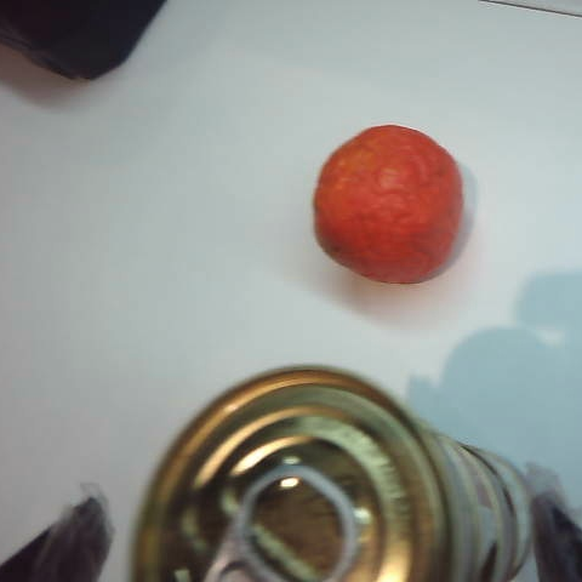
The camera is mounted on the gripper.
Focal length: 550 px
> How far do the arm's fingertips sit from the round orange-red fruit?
6.2 inches
